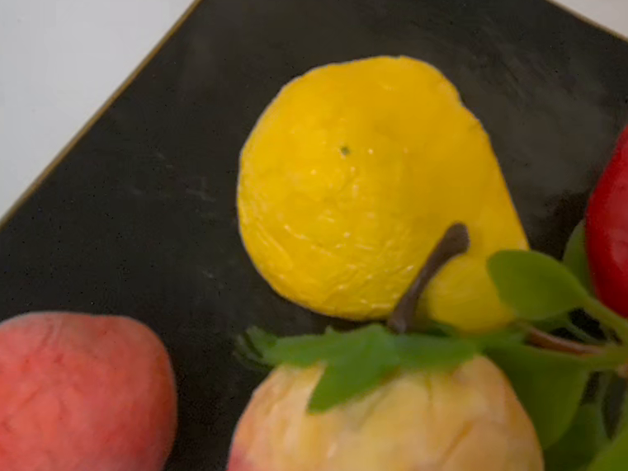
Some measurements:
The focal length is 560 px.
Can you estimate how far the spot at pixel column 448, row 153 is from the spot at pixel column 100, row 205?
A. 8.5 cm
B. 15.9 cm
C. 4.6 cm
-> A
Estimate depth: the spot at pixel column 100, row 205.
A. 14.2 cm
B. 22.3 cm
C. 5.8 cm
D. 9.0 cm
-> A
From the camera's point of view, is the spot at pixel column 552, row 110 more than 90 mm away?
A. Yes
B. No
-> A
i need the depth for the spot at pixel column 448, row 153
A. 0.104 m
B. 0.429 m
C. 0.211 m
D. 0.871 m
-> A
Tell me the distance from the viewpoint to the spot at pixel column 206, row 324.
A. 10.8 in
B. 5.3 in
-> B
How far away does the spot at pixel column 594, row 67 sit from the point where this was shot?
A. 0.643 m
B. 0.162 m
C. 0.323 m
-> B
